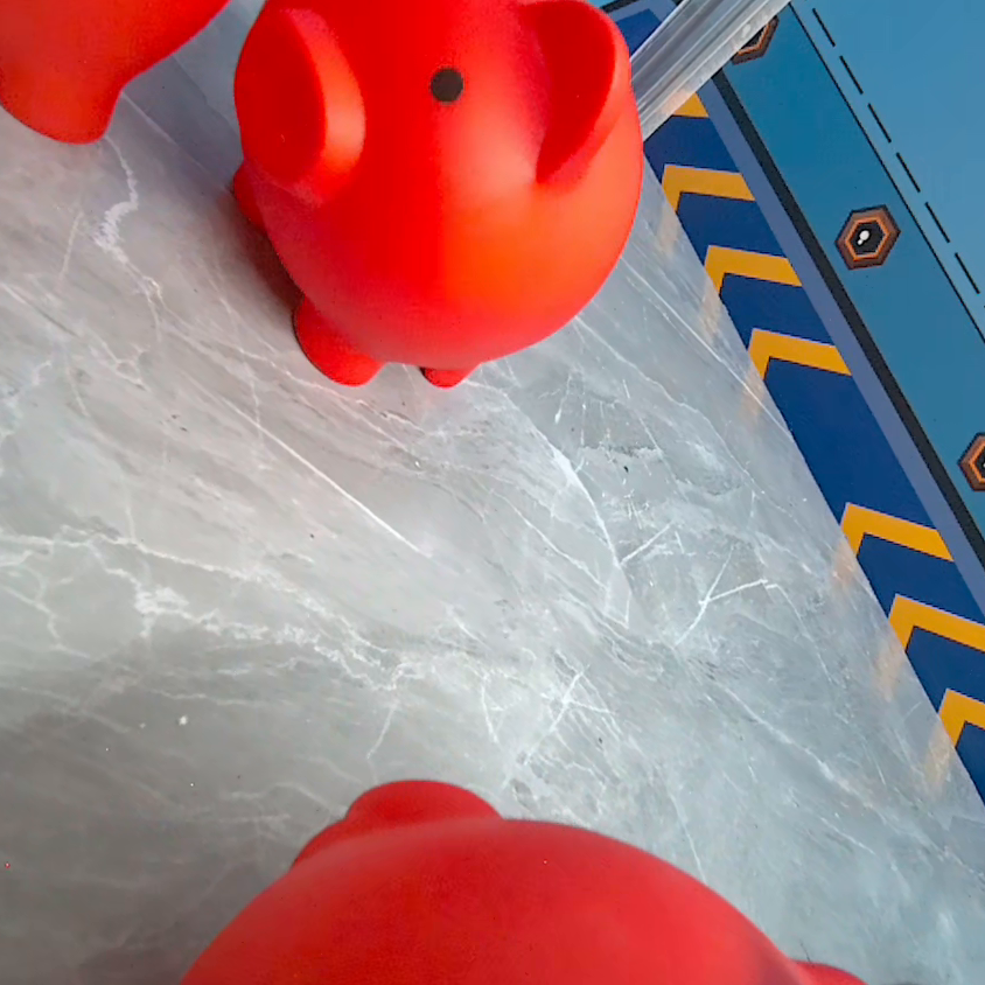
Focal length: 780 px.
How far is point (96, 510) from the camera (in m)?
0.148
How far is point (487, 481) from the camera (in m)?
0.249
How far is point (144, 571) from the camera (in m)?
0.150
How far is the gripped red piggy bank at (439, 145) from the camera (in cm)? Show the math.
Physical span: about 9.2 cm
Edge pixels: (243, 145), (641, 145)
Apparent span = 641 - 243 = 398 px
Depth = focal length * physical span / apparent span = 780 * 9.2 / 398 = 18.0 cm
